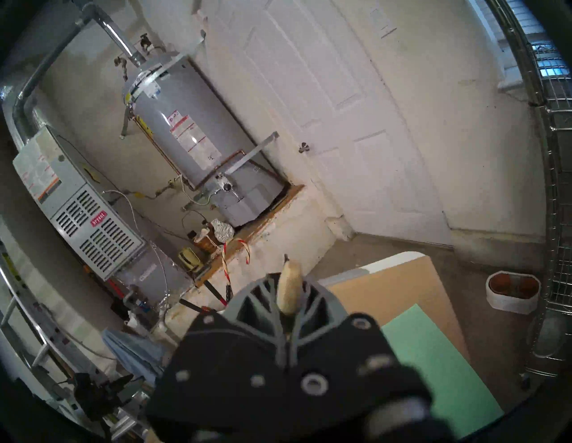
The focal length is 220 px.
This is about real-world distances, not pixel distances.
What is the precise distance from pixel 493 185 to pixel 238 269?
1489 mm

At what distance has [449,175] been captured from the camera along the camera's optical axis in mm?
838

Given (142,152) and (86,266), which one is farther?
(142,152)

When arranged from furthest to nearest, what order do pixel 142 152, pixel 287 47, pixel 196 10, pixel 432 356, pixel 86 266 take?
1. pixel 142 152
2. pixel 86 266
3. pixel 196 10
4. pixel 287 47
5. pixel 432 356

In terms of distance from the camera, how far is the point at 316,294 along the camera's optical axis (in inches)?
3.94

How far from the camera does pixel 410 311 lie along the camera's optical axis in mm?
311

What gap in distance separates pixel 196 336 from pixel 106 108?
8.193ft

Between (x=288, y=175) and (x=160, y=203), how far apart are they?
3.989 feet

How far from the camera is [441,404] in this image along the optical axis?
0.19 metres

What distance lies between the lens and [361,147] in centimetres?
116.0

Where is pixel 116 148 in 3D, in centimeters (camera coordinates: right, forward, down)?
(-151.6, 177.2, -60.4)

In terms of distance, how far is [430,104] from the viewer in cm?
70.5

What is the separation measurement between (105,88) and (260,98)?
154.8 cm

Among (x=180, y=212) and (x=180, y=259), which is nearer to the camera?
(x=180, y=259)

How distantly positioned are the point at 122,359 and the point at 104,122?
6.369 feet

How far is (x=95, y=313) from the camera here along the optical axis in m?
1.25

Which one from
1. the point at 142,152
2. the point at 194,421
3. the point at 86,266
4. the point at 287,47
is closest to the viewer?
the point at 194,421

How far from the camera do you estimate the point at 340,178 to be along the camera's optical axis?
4.873 ft

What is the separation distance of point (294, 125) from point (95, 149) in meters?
1.79

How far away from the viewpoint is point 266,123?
1584 mm

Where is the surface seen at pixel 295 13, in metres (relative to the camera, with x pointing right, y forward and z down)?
(0.050, 0.831, -0.891)

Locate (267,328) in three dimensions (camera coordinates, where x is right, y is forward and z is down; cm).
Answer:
(-0.6, 8.2, 4.4)

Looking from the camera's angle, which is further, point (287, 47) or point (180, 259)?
point (180, 259)
